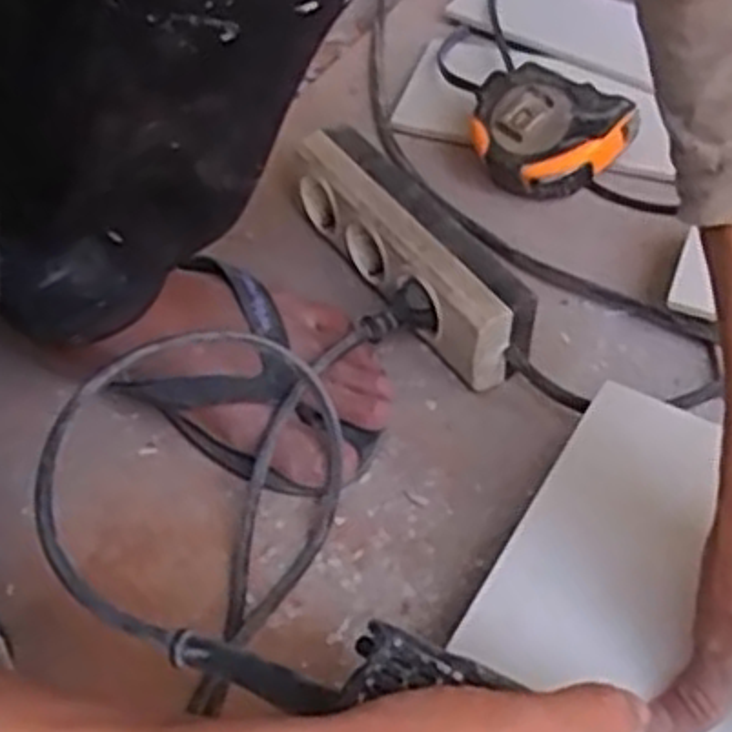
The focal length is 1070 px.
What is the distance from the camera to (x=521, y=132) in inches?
26.31

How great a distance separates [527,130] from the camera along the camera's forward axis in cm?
66.8

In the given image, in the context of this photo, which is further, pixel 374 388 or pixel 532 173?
pixel 532 173

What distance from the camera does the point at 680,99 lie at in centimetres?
34.3

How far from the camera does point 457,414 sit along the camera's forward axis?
0.598 m

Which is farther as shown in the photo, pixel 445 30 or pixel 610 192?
pixel 445 30

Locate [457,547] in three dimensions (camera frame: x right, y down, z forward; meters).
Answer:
(0.047, 0.092, 0.542)

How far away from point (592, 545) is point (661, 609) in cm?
4.0

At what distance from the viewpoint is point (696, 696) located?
0.412 metres

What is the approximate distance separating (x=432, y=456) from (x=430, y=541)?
2.12 inches

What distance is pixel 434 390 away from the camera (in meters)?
0.609

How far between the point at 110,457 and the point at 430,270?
20.3 centimetres

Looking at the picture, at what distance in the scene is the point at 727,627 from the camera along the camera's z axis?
0.384 metres

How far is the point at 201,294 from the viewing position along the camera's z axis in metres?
0.590

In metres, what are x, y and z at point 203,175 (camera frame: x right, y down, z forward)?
(-0.063, -0.073, 0.413)

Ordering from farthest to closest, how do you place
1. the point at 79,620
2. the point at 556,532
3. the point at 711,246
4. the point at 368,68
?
the point at 368,68 → the point at 79,620 → the point at 556,532 → the point at 711,246

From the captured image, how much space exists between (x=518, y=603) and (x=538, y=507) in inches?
1.94

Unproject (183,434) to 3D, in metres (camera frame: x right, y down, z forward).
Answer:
(-0.101, 0.038, 0.597)

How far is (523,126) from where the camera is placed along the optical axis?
0.670 m

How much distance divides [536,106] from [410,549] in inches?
11.84

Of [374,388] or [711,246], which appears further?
[374,388]

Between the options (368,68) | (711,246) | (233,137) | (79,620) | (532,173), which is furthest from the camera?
(368,68)

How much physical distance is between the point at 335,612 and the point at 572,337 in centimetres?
21.9
